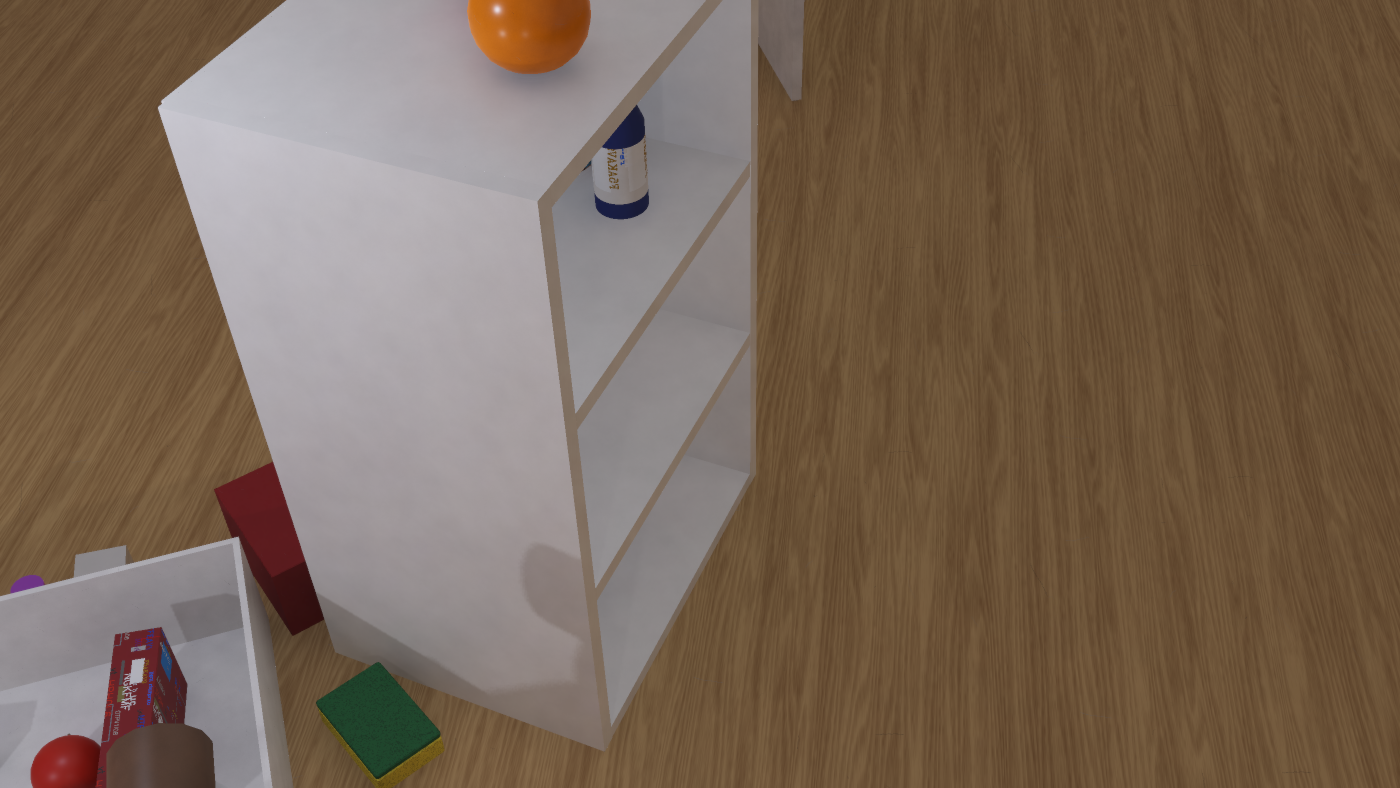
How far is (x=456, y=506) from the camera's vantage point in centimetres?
113.3

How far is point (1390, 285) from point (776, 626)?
888 millimetres

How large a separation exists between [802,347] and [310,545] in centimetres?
63.8

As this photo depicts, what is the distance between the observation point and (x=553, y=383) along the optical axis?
3.236 ft

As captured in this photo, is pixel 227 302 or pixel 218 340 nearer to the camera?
pixel 227 302

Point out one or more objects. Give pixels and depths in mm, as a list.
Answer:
- sponge [380, 726]: 1283 mm

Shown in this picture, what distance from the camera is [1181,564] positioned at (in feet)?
4.700

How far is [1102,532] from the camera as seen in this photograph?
1.464 meters

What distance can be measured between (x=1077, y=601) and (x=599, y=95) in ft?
2.395

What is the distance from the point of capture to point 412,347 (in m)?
1.023

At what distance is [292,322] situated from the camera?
1061 mm

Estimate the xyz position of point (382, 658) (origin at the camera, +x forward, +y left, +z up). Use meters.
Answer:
(1.349, 0.293, -0.244)

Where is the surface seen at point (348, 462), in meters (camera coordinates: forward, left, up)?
(1.153, 0.277, -0.054)

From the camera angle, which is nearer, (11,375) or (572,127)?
(572,127)

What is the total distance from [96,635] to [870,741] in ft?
2.336

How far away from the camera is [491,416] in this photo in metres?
1.039

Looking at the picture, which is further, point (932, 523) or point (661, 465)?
point (932, 523)

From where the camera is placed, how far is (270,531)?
137.1 cm
